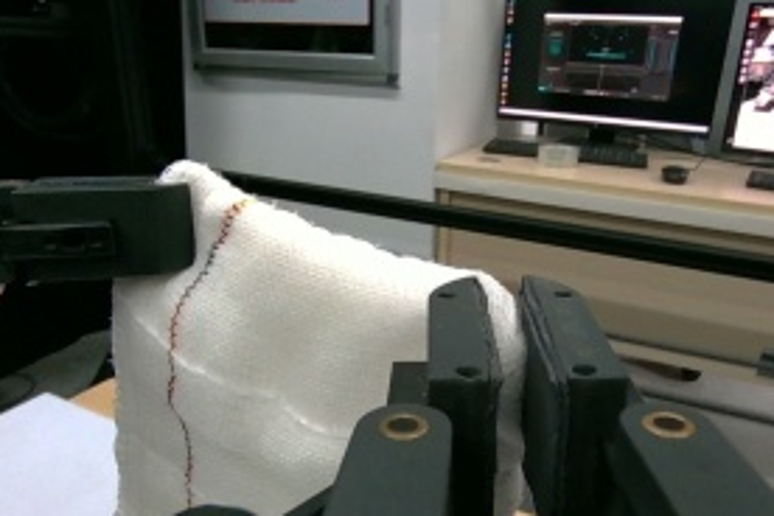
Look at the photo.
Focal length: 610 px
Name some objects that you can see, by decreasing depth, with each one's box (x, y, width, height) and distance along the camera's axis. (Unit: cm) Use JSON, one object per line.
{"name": "black keyboard", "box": [482, 137, 166, 31], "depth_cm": 161.3}
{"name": "black computer mouse", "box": [662, 165, 28, 20], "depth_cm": 141.0}

